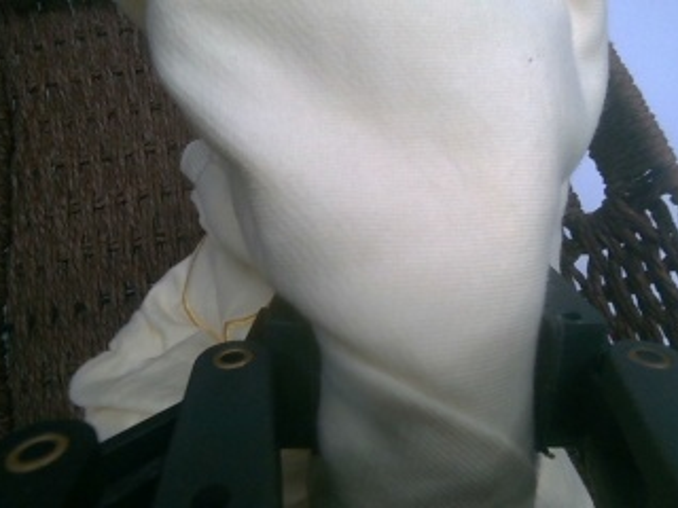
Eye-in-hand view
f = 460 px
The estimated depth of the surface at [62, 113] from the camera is 25.2cm.
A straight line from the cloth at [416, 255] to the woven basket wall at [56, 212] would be 22.5cm long.
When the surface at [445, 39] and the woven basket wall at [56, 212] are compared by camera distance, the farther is the woven basket wall at [56, 212].
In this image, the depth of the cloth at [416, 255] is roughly 6.8cm.
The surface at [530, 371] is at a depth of 7.5cm.
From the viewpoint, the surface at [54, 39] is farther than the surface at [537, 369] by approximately 18.8cm.
